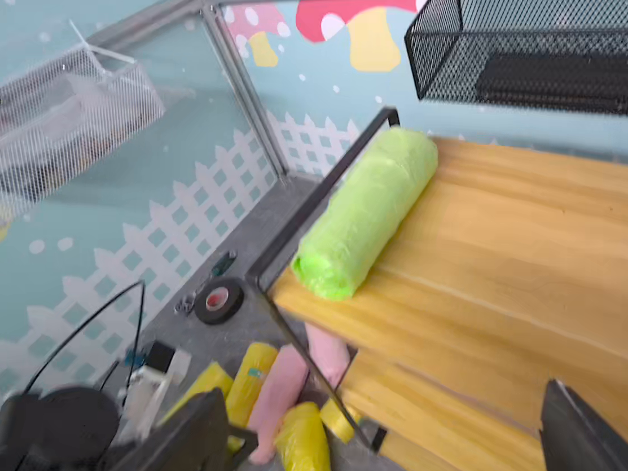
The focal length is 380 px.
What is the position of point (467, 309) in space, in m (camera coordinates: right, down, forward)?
(0.095, 0.042, 0.225)

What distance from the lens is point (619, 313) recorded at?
190 millimetres

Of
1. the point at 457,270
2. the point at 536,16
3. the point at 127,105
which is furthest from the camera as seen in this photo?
the point at 127,105

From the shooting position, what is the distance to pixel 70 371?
785mm

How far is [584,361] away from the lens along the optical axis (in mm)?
183

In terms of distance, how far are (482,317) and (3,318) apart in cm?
74.4

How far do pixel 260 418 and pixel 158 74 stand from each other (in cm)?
59.7

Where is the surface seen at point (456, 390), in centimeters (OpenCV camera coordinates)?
(7.8, 7.7, 20.0)

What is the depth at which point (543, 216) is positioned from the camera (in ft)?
0.804

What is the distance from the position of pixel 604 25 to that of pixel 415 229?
34.9 centimetres

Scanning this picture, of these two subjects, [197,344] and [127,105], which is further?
[197,344]

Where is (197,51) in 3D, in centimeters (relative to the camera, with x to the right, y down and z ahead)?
(-23.0, -35.1, 79.9)

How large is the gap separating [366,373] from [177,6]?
68.4 cm

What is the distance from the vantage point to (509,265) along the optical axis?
0.761 feet

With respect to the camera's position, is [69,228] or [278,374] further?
[69,228]

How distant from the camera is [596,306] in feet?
0.645

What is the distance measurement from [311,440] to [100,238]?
20.09 inches

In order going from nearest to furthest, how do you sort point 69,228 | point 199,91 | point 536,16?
1. point 536,16
2. point 69,228
3. point 199,91

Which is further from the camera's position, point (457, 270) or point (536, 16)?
point (536, 16)

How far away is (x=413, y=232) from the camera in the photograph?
0.911 feet

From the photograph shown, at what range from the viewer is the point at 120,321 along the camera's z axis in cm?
83.3

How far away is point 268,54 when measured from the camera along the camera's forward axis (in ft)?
2.599

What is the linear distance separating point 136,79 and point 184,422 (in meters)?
0.595
